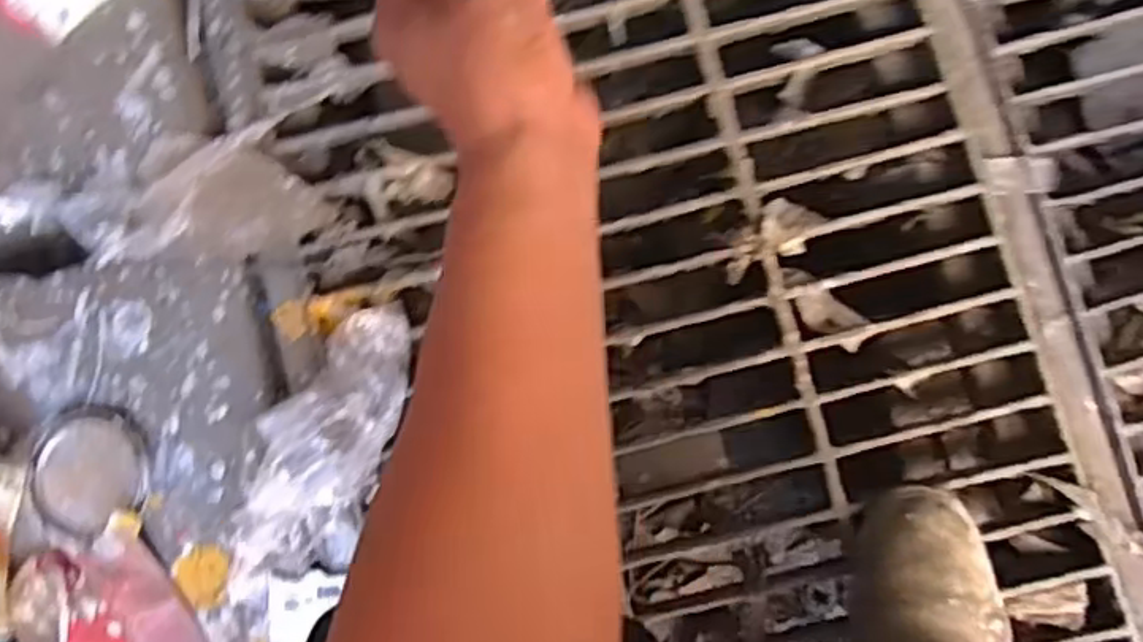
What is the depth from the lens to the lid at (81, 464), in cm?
71.3
